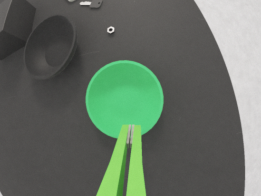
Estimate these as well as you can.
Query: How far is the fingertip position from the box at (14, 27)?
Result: 0.250 m.
